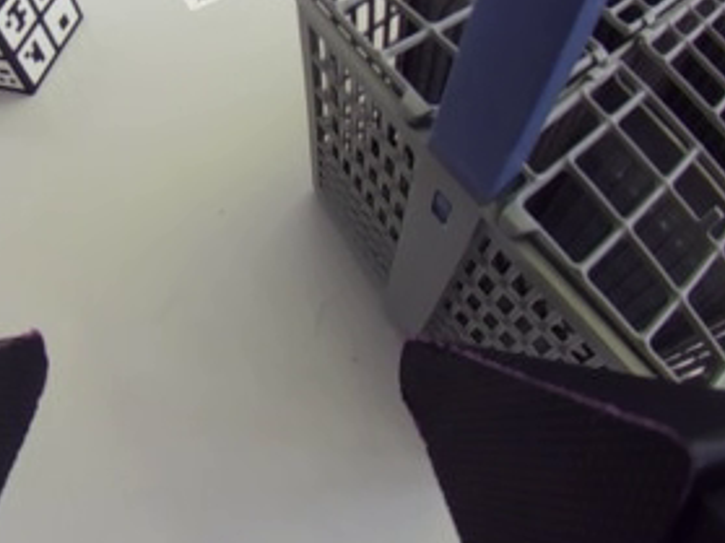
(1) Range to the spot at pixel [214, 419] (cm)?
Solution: 21.3 cm
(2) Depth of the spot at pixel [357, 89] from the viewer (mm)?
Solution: 150 mm
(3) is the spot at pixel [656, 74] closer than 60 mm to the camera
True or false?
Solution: false
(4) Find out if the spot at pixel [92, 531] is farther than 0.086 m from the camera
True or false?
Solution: true
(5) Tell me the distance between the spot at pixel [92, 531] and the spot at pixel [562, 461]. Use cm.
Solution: 19.1 cm
